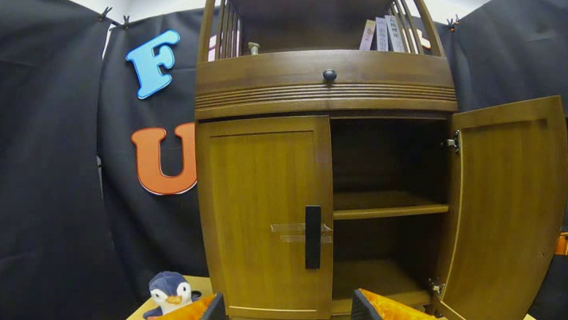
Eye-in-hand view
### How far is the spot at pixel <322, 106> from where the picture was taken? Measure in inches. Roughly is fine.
18 inches

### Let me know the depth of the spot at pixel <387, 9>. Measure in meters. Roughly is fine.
0.69 meters

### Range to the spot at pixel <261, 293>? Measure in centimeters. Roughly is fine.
49 centimeters

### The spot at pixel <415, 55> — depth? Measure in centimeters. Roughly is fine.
44 centimeters

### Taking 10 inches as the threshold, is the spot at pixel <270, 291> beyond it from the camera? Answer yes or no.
Yes

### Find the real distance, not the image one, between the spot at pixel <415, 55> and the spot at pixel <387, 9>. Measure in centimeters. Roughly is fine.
43 centimeters

